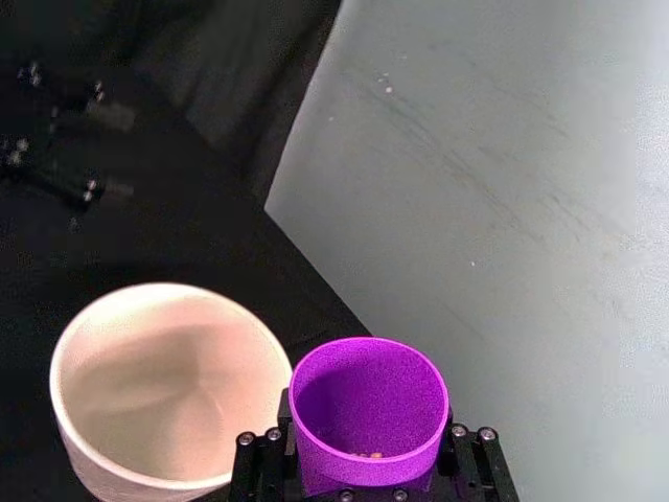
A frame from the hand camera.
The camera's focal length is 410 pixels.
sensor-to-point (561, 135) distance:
59.2 centimetres
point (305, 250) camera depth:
93.1 centimetres
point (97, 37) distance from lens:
68.3 centimetres
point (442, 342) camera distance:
74.1 centimetres
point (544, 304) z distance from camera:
62.7 centimetres
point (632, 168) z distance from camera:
54.3 centimetres
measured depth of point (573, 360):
60.9 centimetres
